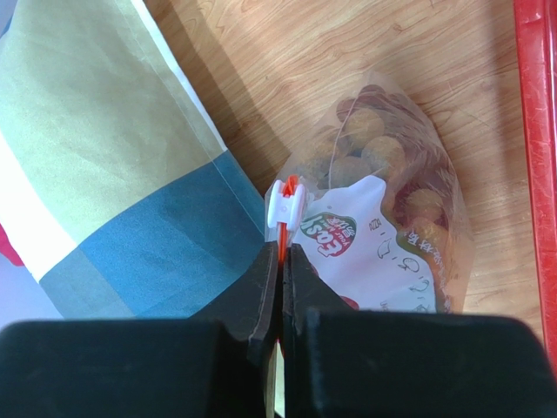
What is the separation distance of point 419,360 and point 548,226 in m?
0.263

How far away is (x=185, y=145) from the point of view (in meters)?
0.338

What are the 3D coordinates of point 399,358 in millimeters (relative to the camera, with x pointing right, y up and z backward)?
(10, -13, -32)

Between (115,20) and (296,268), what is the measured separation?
0.322m

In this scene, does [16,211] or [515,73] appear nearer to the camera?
[515,73]

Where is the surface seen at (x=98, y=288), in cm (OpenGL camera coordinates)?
(-17.3, -7.7, -36.0)

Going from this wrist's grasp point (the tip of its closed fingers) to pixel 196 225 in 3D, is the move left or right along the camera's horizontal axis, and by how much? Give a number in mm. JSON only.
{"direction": "left", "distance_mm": 72}

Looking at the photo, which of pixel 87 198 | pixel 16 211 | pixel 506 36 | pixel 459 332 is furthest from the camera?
pixel 16 211

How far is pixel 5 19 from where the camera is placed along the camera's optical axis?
1.513ft

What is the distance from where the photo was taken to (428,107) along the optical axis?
0.314 m

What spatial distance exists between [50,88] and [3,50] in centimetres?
5.8

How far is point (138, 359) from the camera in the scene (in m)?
0.032

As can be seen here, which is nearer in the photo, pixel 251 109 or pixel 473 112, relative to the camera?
pixel 473 112

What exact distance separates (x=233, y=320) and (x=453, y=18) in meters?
0.299

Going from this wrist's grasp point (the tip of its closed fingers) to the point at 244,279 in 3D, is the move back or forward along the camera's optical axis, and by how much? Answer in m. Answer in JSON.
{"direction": "back", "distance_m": 0.045}

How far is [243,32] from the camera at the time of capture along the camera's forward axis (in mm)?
359

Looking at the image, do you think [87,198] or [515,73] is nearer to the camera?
[515,73]

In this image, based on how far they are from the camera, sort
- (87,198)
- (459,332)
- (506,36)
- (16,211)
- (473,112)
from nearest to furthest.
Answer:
1. (459,332)
2. (506,36)
3. (473,112)
4. (87,198)
5. (16,211)

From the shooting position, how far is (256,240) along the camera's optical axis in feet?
1.163

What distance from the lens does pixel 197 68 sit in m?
0.398

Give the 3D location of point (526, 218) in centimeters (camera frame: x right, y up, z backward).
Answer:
(21.1, -0.8, -31.5)

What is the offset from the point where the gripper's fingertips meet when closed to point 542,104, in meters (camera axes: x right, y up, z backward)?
(0.153, 0.077, -0.064)

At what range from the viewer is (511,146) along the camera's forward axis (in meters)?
0.298

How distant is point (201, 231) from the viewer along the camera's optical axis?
1.079 feet

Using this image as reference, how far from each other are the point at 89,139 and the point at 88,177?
32 mm

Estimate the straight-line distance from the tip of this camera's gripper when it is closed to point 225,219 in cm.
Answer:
19.8

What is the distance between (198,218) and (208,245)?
0.082ft
